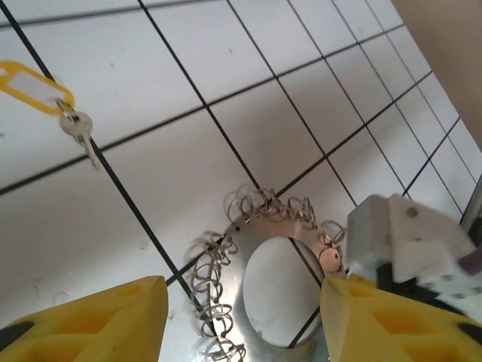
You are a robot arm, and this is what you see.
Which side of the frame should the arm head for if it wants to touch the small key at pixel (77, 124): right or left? Left
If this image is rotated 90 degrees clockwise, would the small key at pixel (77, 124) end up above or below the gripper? Above
